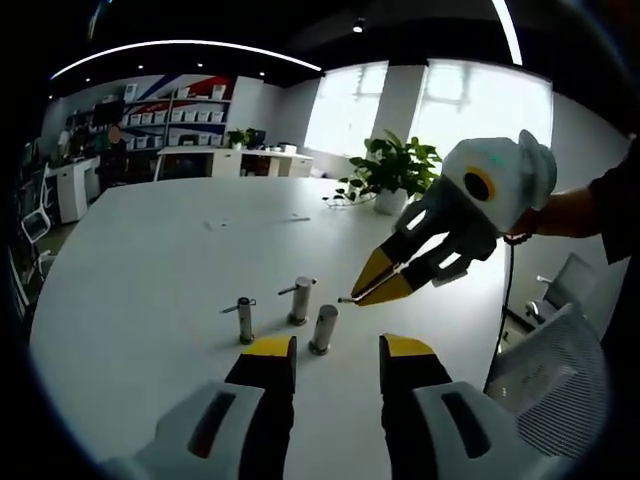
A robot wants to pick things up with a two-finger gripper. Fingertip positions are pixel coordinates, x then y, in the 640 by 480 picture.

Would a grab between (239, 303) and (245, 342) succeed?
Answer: Yes

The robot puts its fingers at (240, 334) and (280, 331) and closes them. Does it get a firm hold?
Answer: No

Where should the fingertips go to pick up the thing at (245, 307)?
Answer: [[218, 322], [257, 321]]

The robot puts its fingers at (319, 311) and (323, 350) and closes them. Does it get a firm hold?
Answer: Yes

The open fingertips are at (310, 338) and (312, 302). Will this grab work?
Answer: No

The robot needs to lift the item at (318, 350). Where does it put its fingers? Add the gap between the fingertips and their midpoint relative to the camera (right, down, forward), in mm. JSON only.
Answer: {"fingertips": [[305, 312], [344, 348]], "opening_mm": 64, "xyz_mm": [-10, 94, 218]}

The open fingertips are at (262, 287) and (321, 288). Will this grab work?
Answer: No

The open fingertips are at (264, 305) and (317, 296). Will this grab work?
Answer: Yes

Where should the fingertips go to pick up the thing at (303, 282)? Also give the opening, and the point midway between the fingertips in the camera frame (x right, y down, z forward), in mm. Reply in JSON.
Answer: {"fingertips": [[291, 284], [318, 316]], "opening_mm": 64, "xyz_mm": [-37, 70, 257]}

